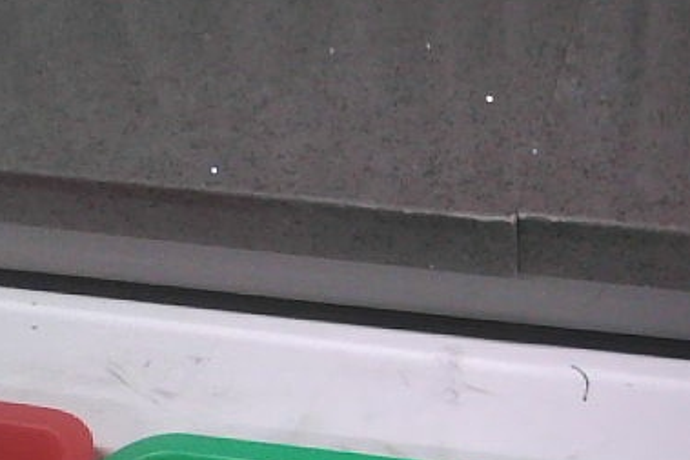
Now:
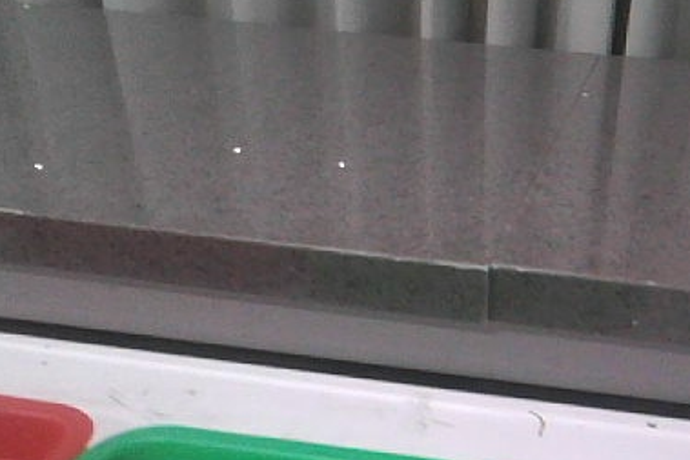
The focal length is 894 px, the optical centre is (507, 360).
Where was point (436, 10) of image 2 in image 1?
out of view
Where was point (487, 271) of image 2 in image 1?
[513, 223]
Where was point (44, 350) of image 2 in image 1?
[30, 306]
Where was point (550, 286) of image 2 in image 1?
[591, 237]
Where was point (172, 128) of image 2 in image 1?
[130, 5]
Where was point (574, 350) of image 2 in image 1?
[619, 295]
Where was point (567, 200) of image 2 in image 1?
[606, 95]
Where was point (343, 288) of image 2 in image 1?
[349, 241]
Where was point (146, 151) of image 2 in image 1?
[103, 50]
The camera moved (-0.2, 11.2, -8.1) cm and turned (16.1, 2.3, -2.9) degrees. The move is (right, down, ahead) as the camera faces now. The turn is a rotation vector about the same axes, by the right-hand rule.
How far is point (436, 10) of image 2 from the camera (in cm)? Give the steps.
Match in image 1: out of view, so can't triangulate
Depth ≈ 111.0 cm
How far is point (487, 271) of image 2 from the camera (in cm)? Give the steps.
Match in image 1: (513, 223)
Lens distortion: small
Corrected for the turn = (513, 223) rotated by (-16.1, -2.3, 2.9) degrees = (477, 475)
Shift in y = 475 − 271 = 204 px
Pixels from centre = 475 − 360 = 115 px
Depth = (focal length × move down − pixels from centre × move ahead) / shift = (894 × 11.2 − 115 × (-8.1)) / 204 = (10012.8 − (-931.5)) / 204 = 10944.3 / 204 = 53.6 cm
